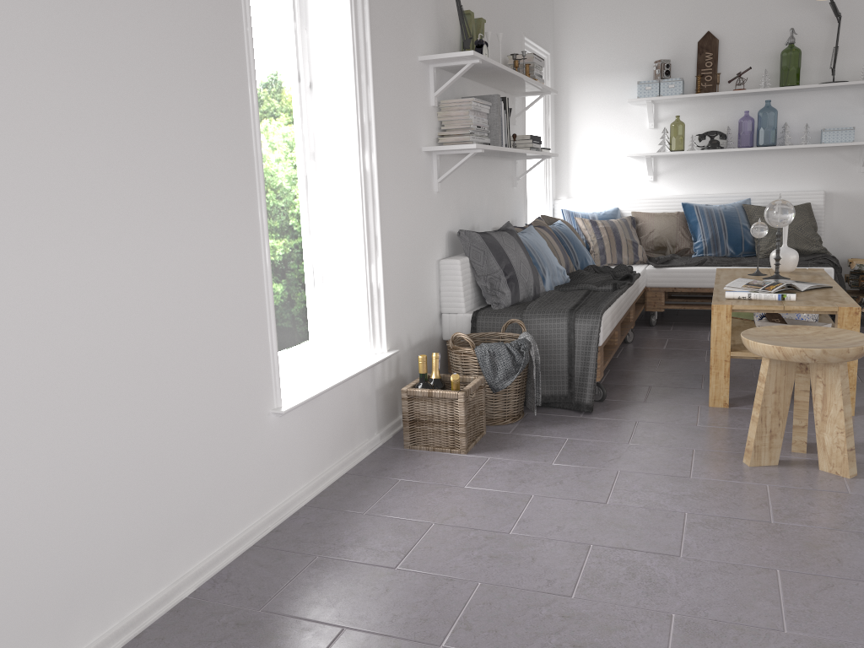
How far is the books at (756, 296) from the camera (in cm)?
356.4
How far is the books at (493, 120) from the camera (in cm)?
395.8
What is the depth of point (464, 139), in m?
3.801
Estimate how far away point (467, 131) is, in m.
3.827
